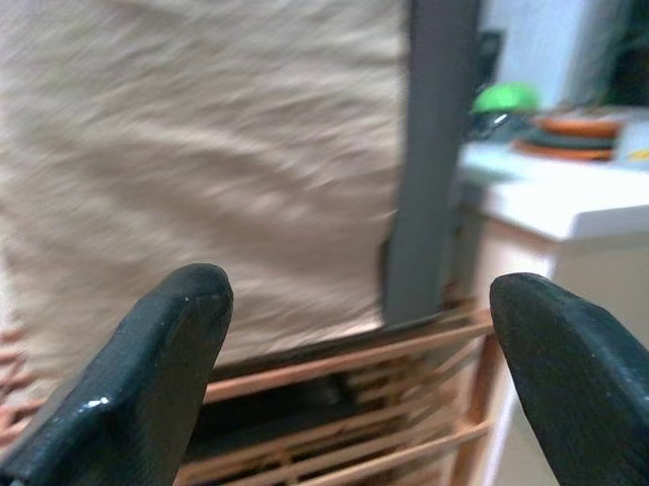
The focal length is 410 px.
Estimate how far from the lens the spot at <474, 376> is.
597mm
Tell me how far it is between the spot at <189, 389> and the spot at <405, 245>.
364mm
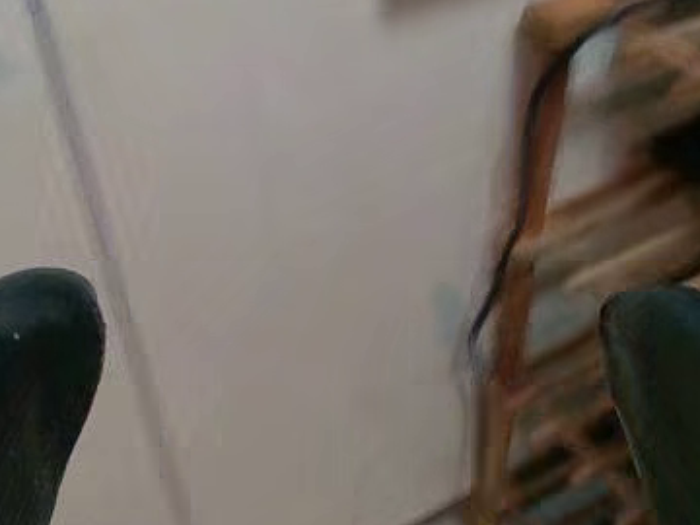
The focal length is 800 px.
Estimate how far from the lens the spot at <86, 341> is.
94mm
Tell me how far it is between the spot at <125, 430> and the spot at <86, 341>.
453mm
